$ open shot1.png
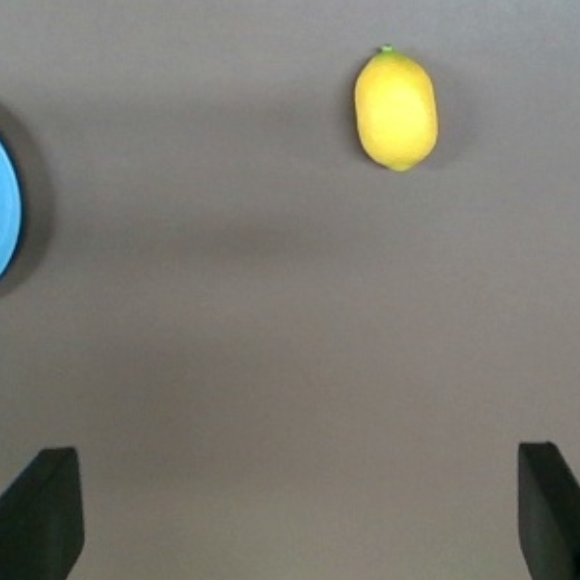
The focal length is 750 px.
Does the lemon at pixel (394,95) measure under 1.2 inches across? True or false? false
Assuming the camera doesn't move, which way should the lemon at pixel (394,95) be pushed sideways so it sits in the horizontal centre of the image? left
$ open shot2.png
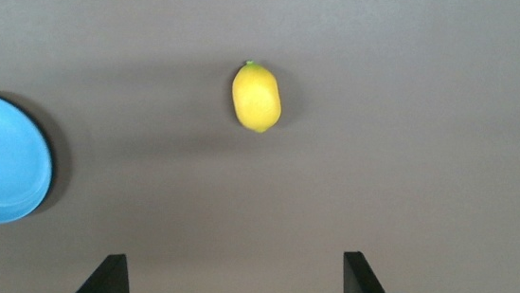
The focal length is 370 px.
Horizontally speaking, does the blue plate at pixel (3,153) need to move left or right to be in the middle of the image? right
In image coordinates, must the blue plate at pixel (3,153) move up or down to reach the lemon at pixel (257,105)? up
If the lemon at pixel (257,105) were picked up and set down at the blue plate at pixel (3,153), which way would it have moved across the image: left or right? left
